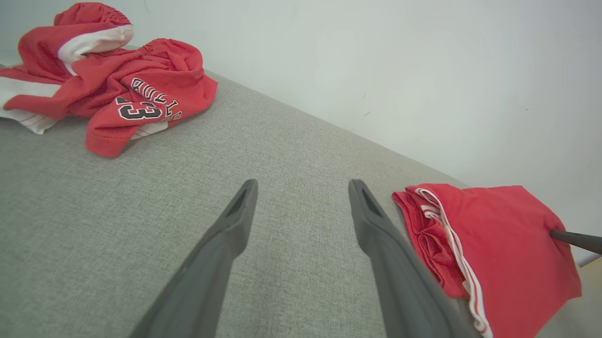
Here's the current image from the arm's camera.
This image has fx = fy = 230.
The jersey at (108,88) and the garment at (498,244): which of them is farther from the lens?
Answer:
The garment is further.
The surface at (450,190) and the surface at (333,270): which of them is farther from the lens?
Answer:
The surface at (450,190) is further.
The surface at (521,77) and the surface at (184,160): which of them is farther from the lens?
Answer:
The surface at (521,77) is further.
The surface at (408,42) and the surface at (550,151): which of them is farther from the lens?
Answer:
The surface at (550,151) is further.
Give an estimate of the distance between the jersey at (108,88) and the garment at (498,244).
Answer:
About 17.0 inches apart.
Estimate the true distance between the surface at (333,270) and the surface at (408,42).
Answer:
I get 21.0 inches.
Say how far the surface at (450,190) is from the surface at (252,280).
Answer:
The distance is about 10.0 inches.
